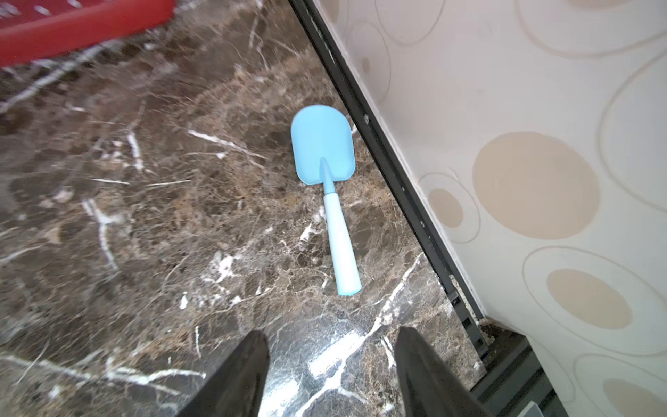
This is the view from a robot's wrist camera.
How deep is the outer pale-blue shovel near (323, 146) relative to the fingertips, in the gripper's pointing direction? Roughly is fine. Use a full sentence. In the pointing direction, the distance still to close between the jaws and the outer pale-blue shovel near (323, 146) is 20 cm.
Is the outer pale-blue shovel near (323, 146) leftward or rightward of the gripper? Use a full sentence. Relative to the gripper, the outer pale-blue shovel near (323, 146) is on the left.
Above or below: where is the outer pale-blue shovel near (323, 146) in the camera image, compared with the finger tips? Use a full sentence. In the camera image, the outer pale-blue shovel near (323, 146) is above the finger tips.
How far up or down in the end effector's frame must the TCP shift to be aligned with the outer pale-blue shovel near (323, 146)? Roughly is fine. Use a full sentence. The TCP, moving up or down in the tool frame to center on the outer pale-blue shovel near (323, 146), needs to go 3 cm up.
